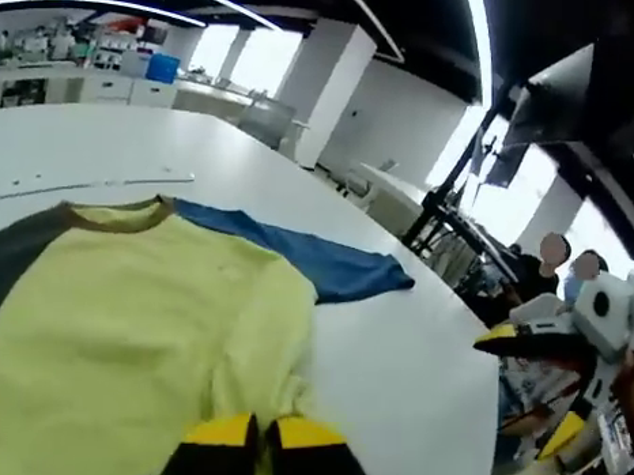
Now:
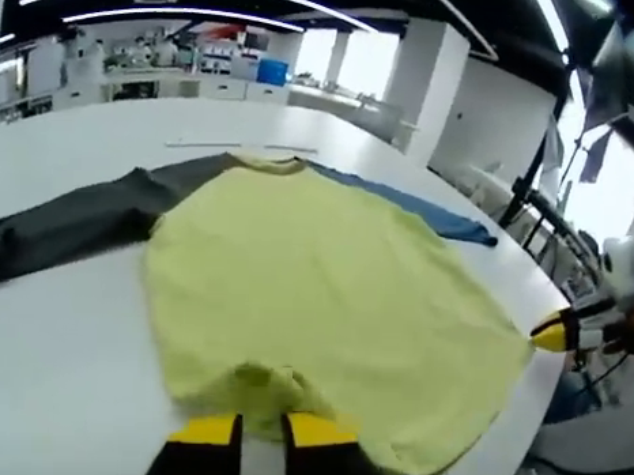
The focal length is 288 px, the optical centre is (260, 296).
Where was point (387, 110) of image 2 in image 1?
[278, 109]
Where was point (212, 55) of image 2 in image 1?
[108, 48]
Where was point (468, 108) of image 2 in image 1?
[365, 107]
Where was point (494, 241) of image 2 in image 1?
[411, 283]
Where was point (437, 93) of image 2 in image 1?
[334, 92]
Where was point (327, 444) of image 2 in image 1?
on the gripper
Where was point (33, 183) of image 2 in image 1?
out of view
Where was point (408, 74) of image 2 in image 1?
[306, 72]
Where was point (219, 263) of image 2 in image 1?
out of view
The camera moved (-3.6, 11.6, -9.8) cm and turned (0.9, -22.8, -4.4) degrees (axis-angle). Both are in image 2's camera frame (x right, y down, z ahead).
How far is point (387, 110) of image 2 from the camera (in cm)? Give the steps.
In image 1: (278, 109)
Lens distortion: too large to triangulate
Depth by eye ≈ 221.8 cm
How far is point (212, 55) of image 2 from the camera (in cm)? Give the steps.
In image 1: (108, 48)
Lens distortion: too large to triangulate
Depth by eye ≈ 403.3 cm
